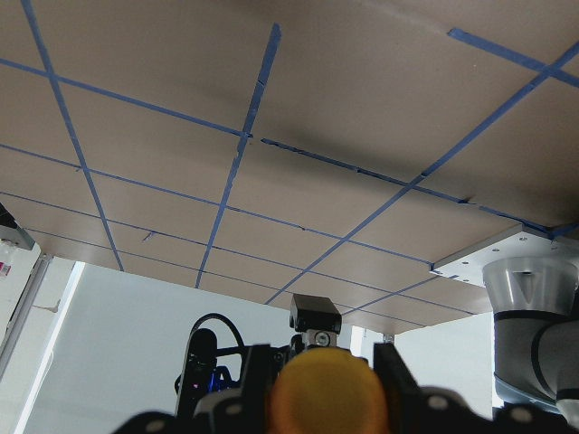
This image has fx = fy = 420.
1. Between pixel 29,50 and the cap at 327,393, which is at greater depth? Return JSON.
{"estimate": "pixel 29,50"}
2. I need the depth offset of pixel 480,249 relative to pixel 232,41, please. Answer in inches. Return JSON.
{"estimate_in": 11.9}
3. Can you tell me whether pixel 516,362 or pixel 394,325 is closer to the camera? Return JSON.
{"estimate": "pixel 516,362"}
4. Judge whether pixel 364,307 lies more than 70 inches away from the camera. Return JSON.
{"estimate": false}
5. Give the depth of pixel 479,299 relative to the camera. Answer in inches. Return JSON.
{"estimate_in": 38.9}
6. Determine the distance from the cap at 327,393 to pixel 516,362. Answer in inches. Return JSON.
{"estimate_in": 25.0}
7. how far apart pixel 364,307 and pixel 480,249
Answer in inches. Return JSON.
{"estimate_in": 23.2}
